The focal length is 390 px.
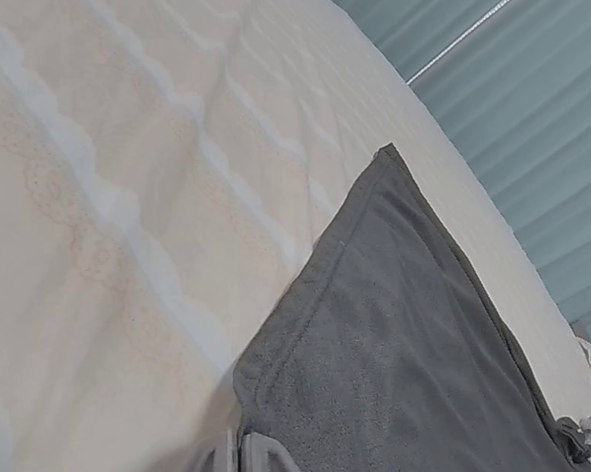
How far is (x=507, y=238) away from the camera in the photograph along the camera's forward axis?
3.292ft

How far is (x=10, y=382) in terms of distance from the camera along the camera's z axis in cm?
7.9

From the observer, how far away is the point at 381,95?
679 mm

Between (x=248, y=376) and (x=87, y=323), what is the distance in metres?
0.056

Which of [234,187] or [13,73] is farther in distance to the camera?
[234,187]

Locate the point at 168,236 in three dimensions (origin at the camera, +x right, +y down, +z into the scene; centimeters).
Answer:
(-4.7, 0.0, 14.1)

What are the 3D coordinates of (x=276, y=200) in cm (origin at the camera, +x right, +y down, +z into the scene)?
(-1.0, -1.9, 21.3)

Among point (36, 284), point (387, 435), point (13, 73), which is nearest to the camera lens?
point (36, 284)

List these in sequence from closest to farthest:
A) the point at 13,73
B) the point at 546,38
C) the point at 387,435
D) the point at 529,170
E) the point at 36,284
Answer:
the point at 36,284
the point at 13,73
the point at 387,435
the point at 546,38
the point at 529,170

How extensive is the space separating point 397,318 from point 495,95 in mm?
1600

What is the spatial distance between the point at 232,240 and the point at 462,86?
5.417 ft

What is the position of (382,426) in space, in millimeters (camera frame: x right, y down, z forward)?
(39, 81, 159)

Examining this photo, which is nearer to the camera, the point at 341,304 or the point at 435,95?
the point at 341,304

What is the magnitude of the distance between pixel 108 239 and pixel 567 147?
180.3 centimetres

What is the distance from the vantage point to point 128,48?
0.185m

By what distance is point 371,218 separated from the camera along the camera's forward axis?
10.80 inches

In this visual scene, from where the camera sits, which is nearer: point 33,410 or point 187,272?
point 33,410

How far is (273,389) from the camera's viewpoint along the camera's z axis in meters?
0.128

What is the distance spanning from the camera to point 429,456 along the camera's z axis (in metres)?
0.173

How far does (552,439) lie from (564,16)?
5.204 ft

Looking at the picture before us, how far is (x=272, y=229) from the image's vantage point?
0.196 m

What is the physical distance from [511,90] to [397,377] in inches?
64.76

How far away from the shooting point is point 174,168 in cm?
16.3
